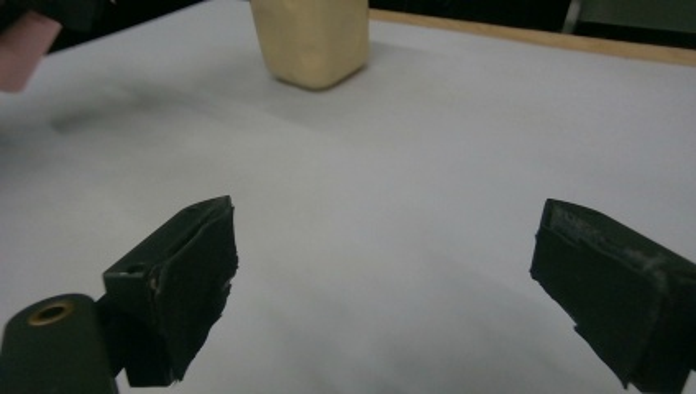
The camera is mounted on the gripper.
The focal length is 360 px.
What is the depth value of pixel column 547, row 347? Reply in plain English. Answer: Somewhere near 14.4 cm.
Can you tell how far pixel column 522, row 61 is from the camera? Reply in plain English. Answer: Estimated at 33.4 cm.
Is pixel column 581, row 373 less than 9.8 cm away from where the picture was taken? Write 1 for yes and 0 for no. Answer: 0
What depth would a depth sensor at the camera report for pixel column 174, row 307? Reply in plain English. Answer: Maybe 6.5 cm.
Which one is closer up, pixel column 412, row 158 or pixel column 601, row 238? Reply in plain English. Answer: Pretty sure it's pixel column 601, row 238.
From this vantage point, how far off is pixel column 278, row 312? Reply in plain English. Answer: It's about 16.6 cm away.
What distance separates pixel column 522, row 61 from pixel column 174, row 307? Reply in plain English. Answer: About 36.4 cm apart.
